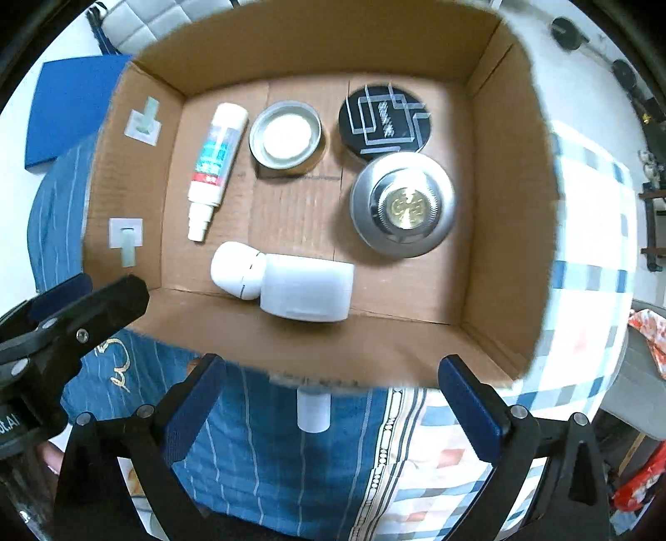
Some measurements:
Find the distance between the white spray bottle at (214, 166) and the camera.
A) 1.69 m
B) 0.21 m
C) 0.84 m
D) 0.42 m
B
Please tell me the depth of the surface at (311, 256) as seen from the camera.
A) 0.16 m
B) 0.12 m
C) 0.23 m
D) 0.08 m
C
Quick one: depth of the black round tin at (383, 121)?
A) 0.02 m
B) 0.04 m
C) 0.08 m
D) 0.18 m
D
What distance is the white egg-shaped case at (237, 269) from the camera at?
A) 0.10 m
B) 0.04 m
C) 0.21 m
C
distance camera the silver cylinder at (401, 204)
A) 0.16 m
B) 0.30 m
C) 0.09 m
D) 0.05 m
A
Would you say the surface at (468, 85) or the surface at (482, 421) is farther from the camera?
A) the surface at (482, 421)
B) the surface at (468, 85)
B
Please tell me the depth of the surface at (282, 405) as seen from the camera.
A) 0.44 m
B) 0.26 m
B
